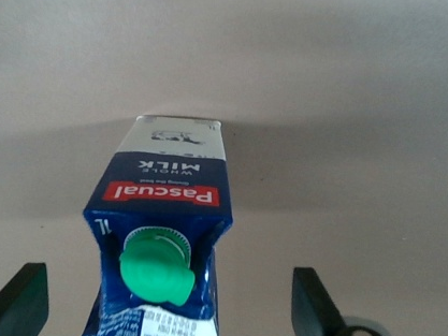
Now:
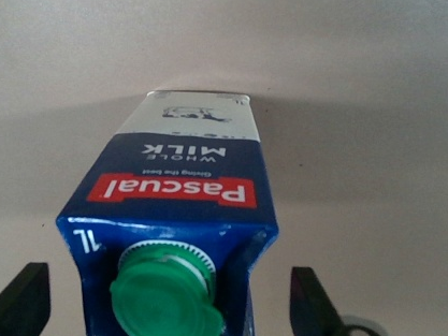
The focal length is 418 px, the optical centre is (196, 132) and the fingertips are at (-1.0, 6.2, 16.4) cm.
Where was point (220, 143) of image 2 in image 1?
[196, 161]
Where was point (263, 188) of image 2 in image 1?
[225, 193]
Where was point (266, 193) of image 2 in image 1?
[227, 197]
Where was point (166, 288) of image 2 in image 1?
[158, 257]
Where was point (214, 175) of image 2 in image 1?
[191, 184]
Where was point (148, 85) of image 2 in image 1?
[138, 110]
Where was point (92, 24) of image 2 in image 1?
[94, 59]
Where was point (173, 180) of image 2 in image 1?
[162, 187]
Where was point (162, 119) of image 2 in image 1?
[151, 141]
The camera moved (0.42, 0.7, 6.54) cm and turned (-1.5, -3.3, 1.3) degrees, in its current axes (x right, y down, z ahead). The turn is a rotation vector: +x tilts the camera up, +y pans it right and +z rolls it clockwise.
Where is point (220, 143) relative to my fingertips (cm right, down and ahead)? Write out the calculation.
Same point in image 1: (196, 161)
Lens distortion: small
Without the rotation = (196, 161) rotated by (1.5, 3.3, -1.3) degrees = (221, 150)
Parallax in y = 150 - 143 = 7 px, too small to triangulate
Depth by eye ≈ 19.5 cm
Right of the camera = (x - centre x) * depth / focal length = (220 - 196) * 19.5 / 418 = 1.1 cm
Down from the camera = (y - centre y) * depth / focal length = (143 - 132) * 19.5 / 418 = 0.5 cm
Offset = (right, down, depth) - fingertips = (1.1, 0.5, 19.5) - (-1.0, 6.2, 16.4) = (2.1, -5.7, 3.1) cm
Between the fingers? no
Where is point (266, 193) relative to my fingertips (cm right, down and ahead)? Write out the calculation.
Same point in image 1: (227, 197)
Lens distortion: small, but the parallax is too slight for a reliable depth
Depth by eye ≈ 14.4 cm
Right of the camera = (x - centre x) * depth / focal length = (266 - 196) * 14.4 / 418 = 2.4 cm
Down from the camera = (y - centre y) * depth / focal length = (193 - 132) * 14.4 / 418 = 2.1 cm
Offset = (right, down, depth) - fingertips = (2.4, 2.1, 14.4) - (-1.0, 6.2, 16.4) = (3.4, -4.1, -2.0) cm
Between the fingers? no
